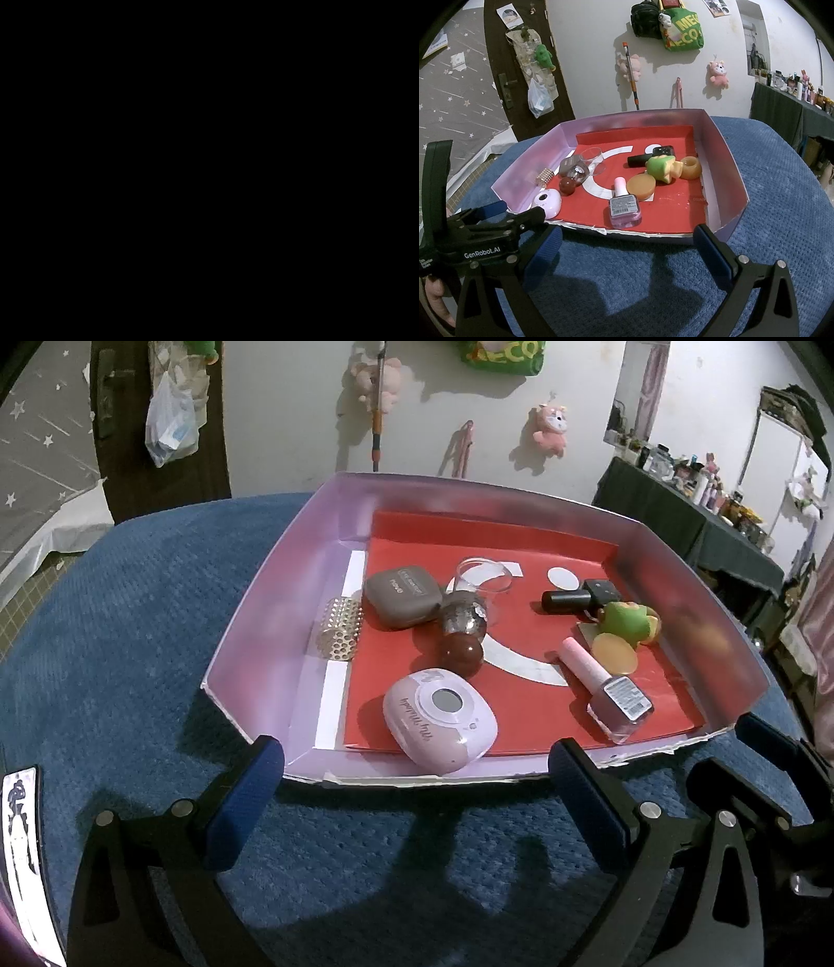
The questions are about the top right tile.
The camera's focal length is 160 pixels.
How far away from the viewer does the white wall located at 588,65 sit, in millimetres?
1147
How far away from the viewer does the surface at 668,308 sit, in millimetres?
102
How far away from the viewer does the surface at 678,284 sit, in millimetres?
118
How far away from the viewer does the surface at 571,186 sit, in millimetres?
231
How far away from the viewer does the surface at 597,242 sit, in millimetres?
169
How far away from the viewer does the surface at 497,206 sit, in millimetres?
178
